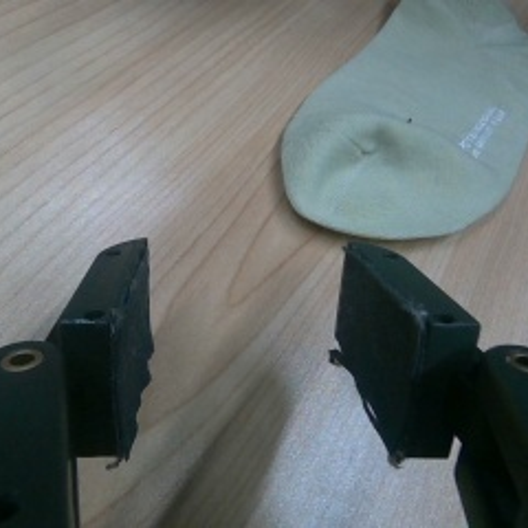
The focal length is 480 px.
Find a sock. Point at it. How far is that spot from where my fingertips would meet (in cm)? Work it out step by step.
Where the fingertips would meet: pixel (243, 296), depth ≈ 11.4 cm
Sock: pixel (408, 133), depth ≈ 15.6 cm
Forward = object depth - fingertip depth = 15.6 - 11.4 = 4.2 cm
Right of the fingertips ≈ 5.8 cm
Down from the fingertips ≈ -5.0 cm
Straight-line distance = √(forward² + right² + down²) = √(4.2² + 5.8² + (-5.0)²) = 8.7 cm
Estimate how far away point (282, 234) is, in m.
0.143
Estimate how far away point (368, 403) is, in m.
0.086
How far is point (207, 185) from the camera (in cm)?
14.8
